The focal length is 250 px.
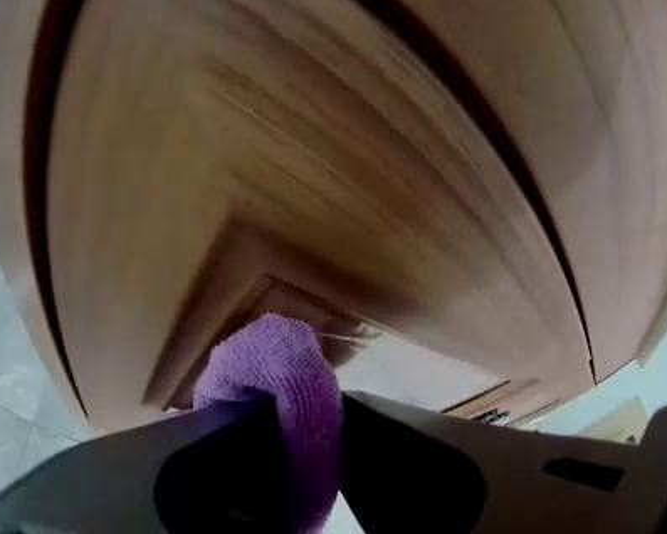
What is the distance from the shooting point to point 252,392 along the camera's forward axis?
0.081m

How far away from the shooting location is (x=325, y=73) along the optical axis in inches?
1.52

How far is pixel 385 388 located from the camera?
133 millimetres

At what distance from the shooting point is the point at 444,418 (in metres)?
0.071
